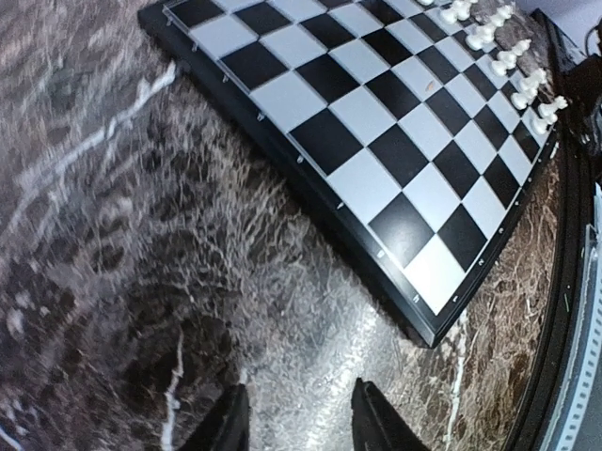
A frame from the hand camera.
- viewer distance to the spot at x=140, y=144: 16.3 cm
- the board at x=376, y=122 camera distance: 17.9 cm
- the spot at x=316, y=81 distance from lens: 17.7 cm
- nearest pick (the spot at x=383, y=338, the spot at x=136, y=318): the spot at x=136, y=318
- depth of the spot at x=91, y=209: 14.9 cm
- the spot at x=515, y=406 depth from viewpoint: 17.8 cm
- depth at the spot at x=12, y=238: 13.4 cm
